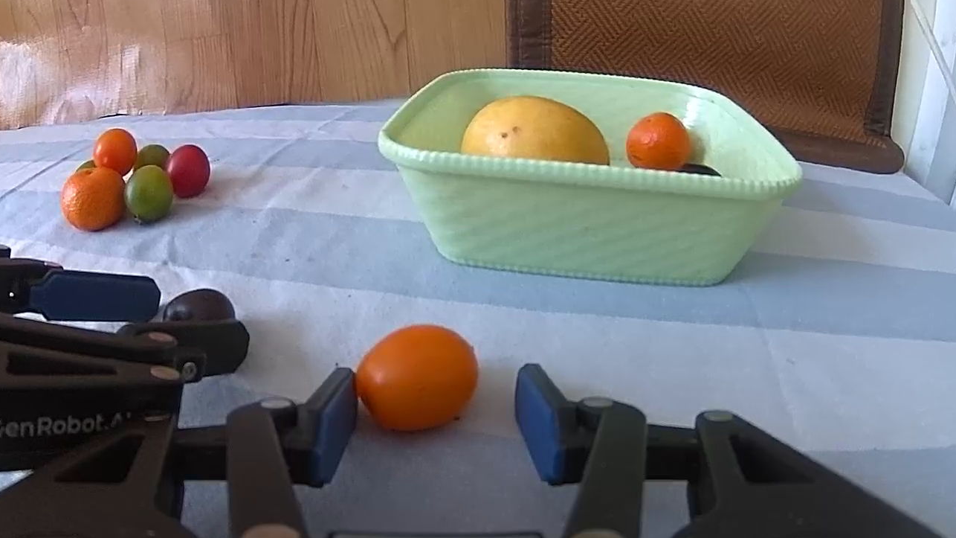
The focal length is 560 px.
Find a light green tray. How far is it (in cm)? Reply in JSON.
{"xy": [626, 223], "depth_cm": 19.4}
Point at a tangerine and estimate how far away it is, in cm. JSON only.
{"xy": [89, 199], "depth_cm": 26.5}
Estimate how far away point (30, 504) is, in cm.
5.2
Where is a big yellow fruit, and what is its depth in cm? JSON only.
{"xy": [543, 129], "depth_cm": 20.7}
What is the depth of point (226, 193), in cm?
31.2
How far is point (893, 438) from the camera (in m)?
0.13
